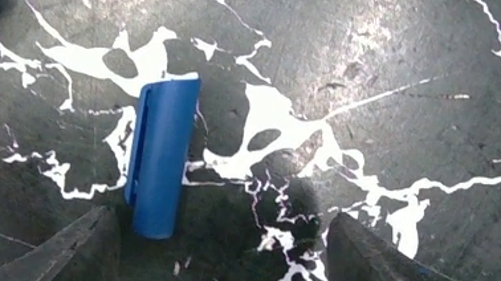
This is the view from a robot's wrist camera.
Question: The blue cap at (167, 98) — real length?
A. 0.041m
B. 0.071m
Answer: A.

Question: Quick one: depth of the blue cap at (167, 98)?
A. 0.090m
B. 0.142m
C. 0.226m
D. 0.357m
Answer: B.

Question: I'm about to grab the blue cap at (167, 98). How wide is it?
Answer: 0.015m.

